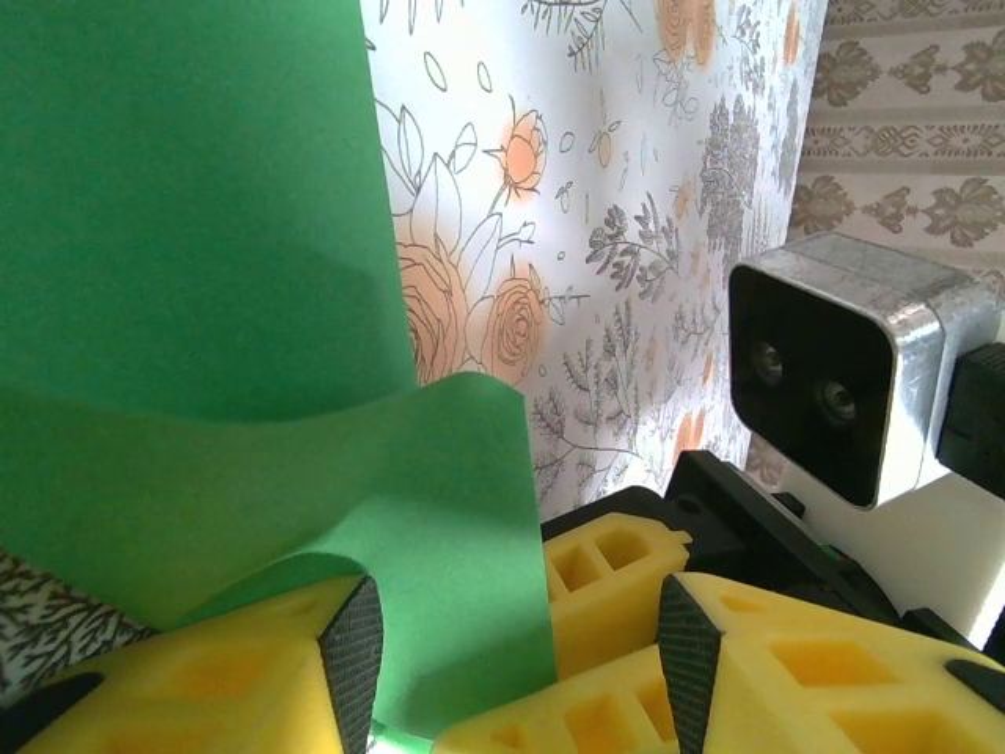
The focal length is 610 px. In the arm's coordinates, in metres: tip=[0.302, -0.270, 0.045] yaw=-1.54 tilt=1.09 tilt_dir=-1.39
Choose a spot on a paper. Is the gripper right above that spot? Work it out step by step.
Paper: pixel (190, 237)
Spot straight below the gripper: (433, 572)
Error right in the picture: about -0.026 m
Error up in the picture: about 0.056 m
Picture right, in the arm's axes = (cos(yaw), sin(yaw)) = (cos(-1.54), sin(-1.54)) = (0.031, -1.000)
Picture up, in the arm's axes = (-sin(yaw), cos(yaw)) = (1.000, 0.031)
Move = error right * picture right + error up * picture up = -0.026 * (0.031, -1.000) + 0.056 * (1.000, 0.031) = (0.055, 0.028) m
Target = tip + move = (0.302, -0.270) + (0.055, 0.028) = (0.357, -0.242) m
Distance to move = sqrt(0.055^2 + 0.028^2) = 0.062 m
Lined up (within 0.02 m)? 0.062 >= 0.02, so no
